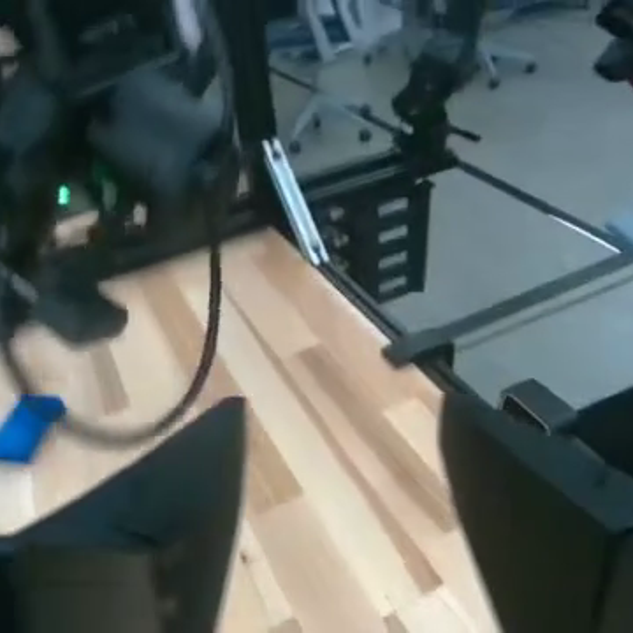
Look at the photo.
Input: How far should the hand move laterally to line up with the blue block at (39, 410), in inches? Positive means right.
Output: -9
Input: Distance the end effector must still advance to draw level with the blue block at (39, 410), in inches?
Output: 13
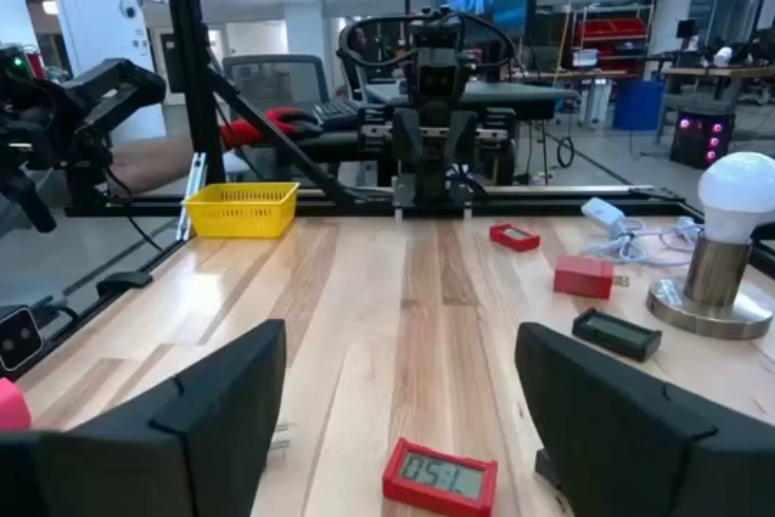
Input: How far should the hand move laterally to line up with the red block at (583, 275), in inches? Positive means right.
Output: +9
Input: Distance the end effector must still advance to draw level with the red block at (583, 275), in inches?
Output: 14
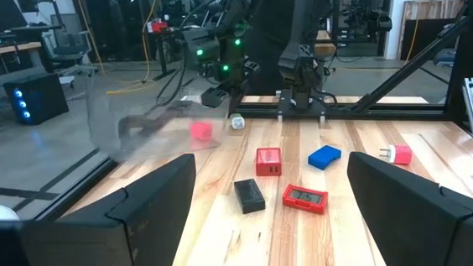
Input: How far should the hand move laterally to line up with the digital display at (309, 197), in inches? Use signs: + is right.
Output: +3
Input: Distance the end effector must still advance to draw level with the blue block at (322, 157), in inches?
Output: 14
